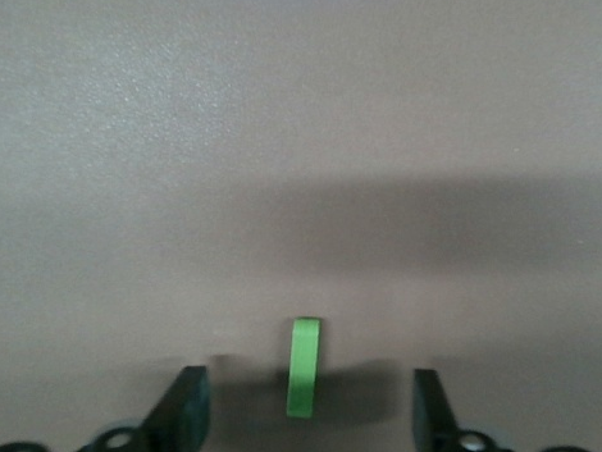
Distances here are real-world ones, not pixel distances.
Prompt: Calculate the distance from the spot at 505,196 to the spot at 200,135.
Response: It's about 3.9 inches.

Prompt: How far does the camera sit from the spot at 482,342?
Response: Approximately 6.4 inches.

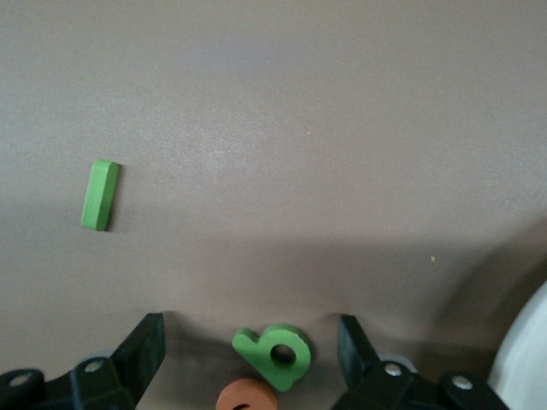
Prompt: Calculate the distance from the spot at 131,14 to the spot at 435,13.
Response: It's about 5.4 inches.

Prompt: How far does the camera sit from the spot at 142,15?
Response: Approximately 6.0 inches.

